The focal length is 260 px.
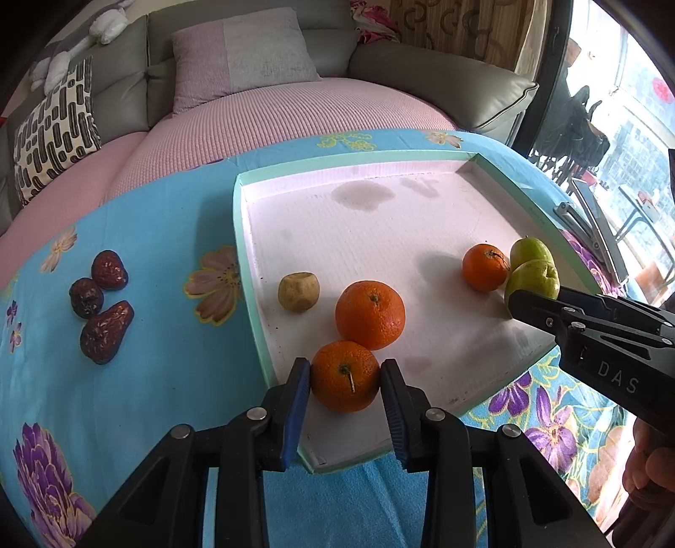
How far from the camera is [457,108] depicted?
426 millimetres

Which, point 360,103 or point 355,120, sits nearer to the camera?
point 355,120

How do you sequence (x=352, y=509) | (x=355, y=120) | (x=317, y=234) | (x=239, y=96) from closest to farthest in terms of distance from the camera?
(x=352, y=509) < (x=317, y=234) < (x=355, y=120) < (x=239, y=96)

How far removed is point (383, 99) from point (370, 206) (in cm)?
39.6

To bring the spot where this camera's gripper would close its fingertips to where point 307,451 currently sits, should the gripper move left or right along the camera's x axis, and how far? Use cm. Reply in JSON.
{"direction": "left", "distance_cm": 1.8}

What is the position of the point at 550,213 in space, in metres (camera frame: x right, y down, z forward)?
(0.286, -0.115, 0.257)

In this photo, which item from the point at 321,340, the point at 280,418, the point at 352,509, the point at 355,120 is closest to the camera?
the point at 280,418

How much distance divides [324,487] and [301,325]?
3.81 inches

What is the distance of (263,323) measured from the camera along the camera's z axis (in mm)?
155

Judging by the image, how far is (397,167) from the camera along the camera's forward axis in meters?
0.25

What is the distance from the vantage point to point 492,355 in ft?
0.50

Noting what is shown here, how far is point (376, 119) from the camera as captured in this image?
0.38m

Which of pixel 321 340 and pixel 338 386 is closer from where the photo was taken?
pixel 338 386

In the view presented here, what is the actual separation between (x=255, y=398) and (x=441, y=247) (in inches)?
6.96

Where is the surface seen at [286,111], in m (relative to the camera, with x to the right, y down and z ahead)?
(-0.099, -0.328, 0.364)

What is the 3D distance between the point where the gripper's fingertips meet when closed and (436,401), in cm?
6.1

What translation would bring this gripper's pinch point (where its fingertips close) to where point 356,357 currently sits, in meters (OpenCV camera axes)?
(0.007, -0.007, -0.012)

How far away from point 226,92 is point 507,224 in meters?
0.68

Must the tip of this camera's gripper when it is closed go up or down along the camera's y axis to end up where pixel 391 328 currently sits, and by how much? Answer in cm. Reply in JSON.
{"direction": "up", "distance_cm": 1.9}

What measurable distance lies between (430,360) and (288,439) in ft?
0.34

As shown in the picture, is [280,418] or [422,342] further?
[422,342]

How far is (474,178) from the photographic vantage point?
0.906 ft

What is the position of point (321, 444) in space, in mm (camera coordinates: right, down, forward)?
(-11, 77, 121)

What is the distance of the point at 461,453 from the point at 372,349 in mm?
81

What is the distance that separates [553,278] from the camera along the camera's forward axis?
0.13m

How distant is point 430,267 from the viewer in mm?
187

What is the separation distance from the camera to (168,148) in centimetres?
31.1
